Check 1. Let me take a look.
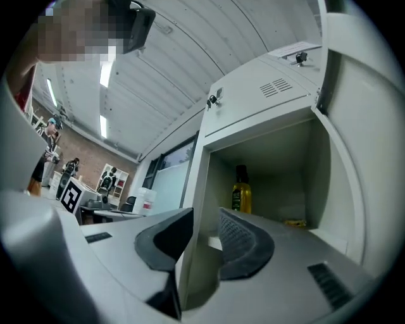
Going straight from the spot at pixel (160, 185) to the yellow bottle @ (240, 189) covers 241.6 cm.
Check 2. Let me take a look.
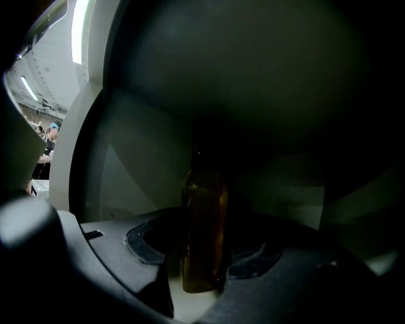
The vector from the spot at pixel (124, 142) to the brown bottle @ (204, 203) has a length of 11.6 cm.
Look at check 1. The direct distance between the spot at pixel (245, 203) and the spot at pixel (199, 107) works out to 177.8 cm.
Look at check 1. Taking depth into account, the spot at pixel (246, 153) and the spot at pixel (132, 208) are 226.4 cm apart.
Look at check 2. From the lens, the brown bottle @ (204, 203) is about 8.4 cm away.
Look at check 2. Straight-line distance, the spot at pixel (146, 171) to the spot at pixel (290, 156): 35.3 cm.
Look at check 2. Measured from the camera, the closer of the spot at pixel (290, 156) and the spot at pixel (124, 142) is the spot at pixel (124, 142).
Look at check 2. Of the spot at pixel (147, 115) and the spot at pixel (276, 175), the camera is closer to the spot at pixel (147, 115).
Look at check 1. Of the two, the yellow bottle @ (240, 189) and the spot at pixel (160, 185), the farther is the spot at pixel (160, 185).
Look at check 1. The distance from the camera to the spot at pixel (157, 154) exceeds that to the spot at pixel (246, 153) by 301.1 cm.
